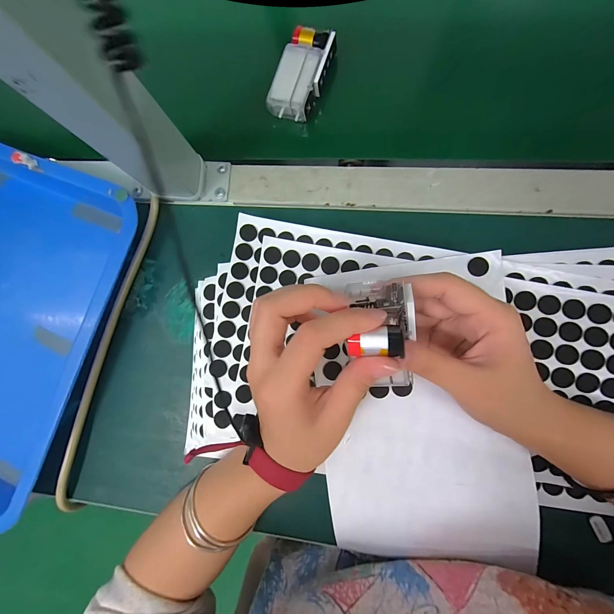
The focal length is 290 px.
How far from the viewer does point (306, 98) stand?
26.0 centimetres

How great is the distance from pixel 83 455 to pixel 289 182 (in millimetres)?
330

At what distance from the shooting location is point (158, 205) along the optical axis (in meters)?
0.283

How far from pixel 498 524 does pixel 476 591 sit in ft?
0.165

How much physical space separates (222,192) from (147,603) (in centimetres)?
32.8

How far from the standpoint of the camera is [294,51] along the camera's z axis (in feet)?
0.866

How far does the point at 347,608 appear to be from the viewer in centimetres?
19.8

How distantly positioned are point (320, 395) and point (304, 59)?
0.291 meters

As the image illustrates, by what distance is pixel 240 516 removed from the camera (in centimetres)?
22.3

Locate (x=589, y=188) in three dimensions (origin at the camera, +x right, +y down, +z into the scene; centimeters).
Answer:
(23.7, -10.0, 24.3)

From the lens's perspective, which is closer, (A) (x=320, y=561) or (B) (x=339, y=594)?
(B) (x=339, y=594)

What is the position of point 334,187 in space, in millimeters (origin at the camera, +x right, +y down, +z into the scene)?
(25, -112, 269)

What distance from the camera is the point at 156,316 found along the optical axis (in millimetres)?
282

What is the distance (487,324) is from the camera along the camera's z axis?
0.158 meters

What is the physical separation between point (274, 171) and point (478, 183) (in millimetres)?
183

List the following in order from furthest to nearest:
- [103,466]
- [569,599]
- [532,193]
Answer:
[103,466], [532,193], [569,599]

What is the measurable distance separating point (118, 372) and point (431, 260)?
303 mm

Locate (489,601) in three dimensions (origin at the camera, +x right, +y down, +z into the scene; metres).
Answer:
(0.117, 0.189, 0.186)

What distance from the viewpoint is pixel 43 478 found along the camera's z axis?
0.950ft

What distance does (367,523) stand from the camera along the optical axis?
22.9 cm

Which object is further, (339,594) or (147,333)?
(147,333)

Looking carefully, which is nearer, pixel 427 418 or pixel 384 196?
pixel 427 418

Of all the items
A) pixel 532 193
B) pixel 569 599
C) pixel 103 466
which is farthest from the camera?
pixel 103 466
